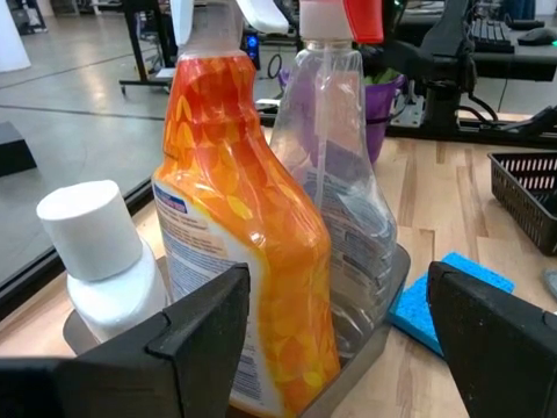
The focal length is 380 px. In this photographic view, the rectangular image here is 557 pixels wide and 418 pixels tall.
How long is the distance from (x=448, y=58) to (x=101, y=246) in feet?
1.869

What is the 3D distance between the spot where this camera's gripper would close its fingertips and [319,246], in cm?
8.4

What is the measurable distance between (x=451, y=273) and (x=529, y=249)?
13.96 inches

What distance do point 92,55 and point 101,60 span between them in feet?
0.755

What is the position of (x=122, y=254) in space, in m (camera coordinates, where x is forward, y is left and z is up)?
(0.141, 0.057, -0.017)

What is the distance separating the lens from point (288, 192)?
7.68 inches

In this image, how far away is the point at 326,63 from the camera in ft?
0.658

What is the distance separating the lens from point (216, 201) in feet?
0.621

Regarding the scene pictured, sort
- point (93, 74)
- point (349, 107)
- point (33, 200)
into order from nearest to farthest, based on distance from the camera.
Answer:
point (349, 107) < point (33, 200) < point (93, 74)

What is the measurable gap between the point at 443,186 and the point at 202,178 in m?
0.400

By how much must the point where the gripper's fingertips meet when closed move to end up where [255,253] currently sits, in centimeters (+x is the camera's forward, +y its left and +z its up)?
(7.4, 2.9, -0.1)

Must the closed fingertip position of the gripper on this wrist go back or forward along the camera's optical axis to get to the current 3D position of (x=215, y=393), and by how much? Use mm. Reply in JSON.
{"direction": "back", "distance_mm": 29}

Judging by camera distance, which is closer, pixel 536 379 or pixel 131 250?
pixel 536 379

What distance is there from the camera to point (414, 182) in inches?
20.09

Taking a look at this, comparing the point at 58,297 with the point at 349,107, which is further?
the point at 58,297

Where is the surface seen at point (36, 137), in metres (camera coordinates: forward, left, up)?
(3.230, 1.985, 0.588)

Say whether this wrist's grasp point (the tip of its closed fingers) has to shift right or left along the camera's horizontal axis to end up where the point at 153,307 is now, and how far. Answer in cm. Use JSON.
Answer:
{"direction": "left", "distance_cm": 6.5}

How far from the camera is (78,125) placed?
3391mm

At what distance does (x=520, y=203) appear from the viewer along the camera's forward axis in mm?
390

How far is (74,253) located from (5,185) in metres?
2.962

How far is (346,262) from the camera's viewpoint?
9.23 inches

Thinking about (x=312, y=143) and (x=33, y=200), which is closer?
(x=312, y=143)

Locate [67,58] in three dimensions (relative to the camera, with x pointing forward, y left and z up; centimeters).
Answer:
(539.1, 289.5, 207.5)

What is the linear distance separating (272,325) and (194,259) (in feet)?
0.184

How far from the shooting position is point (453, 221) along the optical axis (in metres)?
0.425

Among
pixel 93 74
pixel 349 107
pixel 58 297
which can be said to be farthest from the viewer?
pixel 93 74

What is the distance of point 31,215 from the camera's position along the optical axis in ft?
7.301
